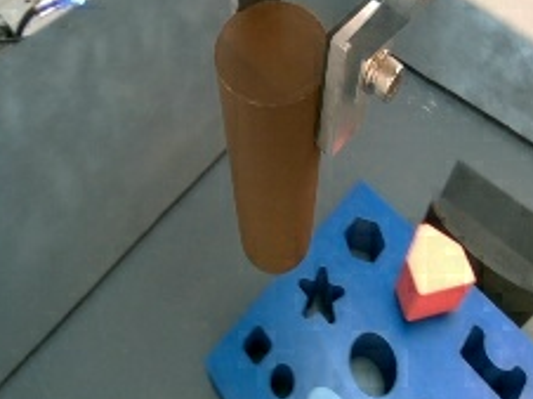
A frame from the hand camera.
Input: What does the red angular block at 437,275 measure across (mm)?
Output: 52 mm
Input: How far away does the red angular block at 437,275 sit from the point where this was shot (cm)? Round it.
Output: 32 cm
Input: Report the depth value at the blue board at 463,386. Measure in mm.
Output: 319 mm
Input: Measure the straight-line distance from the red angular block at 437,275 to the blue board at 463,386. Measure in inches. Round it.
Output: 3 in
